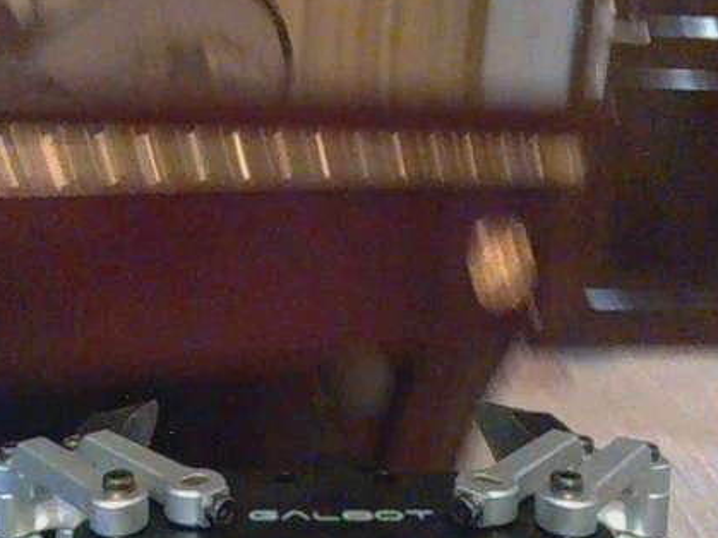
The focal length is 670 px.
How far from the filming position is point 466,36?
2718mm

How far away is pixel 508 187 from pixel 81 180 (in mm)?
239

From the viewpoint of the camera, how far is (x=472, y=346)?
0.440 m

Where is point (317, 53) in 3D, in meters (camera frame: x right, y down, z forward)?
(-0.156, -0.814, 2.517)

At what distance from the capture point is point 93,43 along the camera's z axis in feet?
5.511

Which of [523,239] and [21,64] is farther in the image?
[21,64]

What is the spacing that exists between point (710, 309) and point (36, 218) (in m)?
2.210

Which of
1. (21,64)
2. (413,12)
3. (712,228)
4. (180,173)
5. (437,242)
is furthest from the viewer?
(413,12)

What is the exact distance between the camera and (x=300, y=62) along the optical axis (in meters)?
2.504

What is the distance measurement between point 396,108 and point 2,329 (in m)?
0.238

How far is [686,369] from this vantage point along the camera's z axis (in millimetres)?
2063

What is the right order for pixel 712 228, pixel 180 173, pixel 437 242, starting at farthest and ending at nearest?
1. pixel 712 228
2. pixel 437 242
3. pixel 180 173

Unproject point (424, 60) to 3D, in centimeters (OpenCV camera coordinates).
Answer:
(25.4, -82.4, 267.8)

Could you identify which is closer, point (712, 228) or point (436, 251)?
point (436, 251)

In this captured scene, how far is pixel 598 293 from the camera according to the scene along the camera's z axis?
206.5cm

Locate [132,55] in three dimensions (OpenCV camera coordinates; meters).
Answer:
(-0.541, -0.513, 1.548)

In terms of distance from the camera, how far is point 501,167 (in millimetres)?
395

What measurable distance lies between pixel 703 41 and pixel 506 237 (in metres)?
1.805

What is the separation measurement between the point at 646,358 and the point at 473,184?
6.299 feet

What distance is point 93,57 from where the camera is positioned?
167.5cm

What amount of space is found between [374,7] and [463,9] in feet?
1.251

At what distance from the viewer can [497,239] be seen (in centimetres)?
41.5

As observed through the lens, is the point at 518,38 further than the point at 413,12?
No
